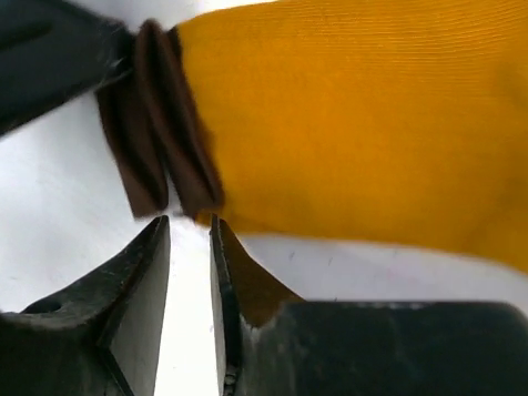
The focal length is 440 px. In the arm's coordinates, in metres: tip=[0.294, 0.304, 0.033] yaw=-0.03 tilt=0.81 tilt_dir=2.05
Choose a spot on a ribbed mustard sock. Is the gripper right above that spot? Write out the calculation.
Ribbed mustard sock: at (378, 113)
Where the gripper would land: (212, 215)
Error right in the picture ≈ 0.056 m
Error up in the picture ≈ 0.040 m
Picture right, in the arm's axes = (cos(yaw), sin(yaw)) = (cos(-0.03), sin(-0.03)) = (1.000, -0.030)
Picture up, in the arm's axes = (-sin(yaw), cos(yaw)) = (0.030, 1.000)
Move = error right × picture right + error up × picture up = 0.056 × (1.000, -0.030) + 0.040 × (0.030, 1.000) = (0.057, 0.038) m
Target = tip + move = (0.294, 0.304) + (0.057, 0.038) = (0.351, 0.342) m
Distance to move = √(0.057² + 0.038²) = 0.069 m
Lined up (within 0.02 m)? 0.069 ≥ 0.02, so no
